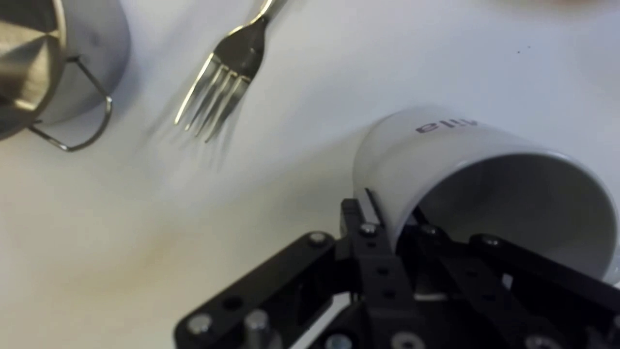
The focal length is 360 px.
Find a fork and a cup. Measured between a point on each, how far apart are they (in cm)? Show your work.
Fork: at (229, 71), depth ≈ 20.2 cm
Cup: at (489, 183), depth ≈ 20.7 cm
Gap across the image ≈ 16.4 cm
Depth gap = 20.7 − 20.2 = 0.5 cm
Distance = √(gap across the image² + depth gap²) = √(16.4² + 0.5²) = 16.4 cm
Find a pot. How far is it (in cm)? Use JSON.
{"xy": [63, 35], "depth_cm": 13.5}
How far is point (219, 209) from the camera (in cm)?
22.6
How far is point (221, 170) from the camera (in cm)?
21.9
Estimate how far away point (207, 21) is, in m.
0.197
